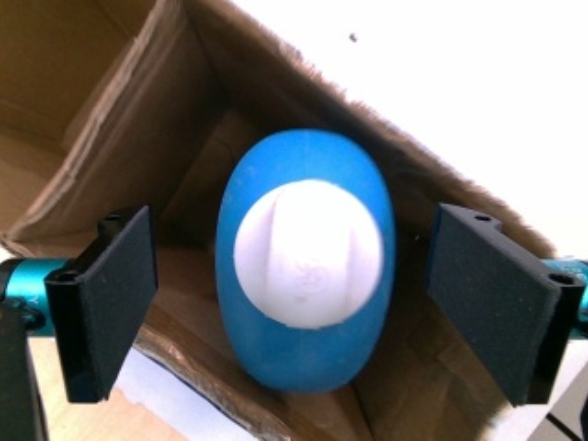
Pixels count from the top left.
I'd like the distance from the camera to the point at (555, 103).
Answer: around 0.284 m
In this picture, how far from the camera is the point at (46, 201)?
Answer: around 0.115 m
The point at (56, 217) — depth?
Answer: around 0.126 m
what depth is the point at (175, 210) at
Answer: around 0.272 m
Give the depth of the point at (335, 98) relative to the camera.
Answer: around 0.119 m
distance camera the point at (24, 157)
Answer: around 0.195 m
